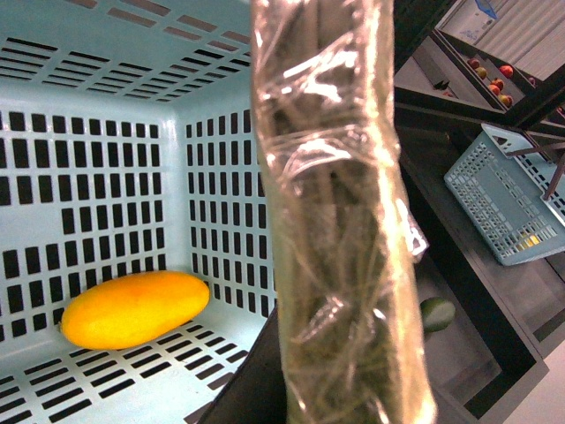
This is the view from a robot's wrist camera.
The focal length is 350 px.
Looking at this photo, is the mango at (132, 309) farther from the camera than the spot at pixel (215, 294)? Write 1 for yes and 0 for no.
0
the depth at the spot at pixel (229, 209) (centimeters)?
I'd say 30.9 centimeters.
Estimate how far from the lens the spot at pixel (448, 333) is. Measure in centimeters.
It's roughly 70.2 centimeters from the lens.
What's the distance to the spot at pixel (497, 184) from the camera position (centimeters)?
Around 90.2 centimeters.
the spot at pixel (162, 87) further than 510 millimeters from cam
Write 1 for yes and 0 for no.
0
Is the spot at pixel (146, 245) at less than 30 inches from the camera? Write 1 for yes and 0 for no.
1
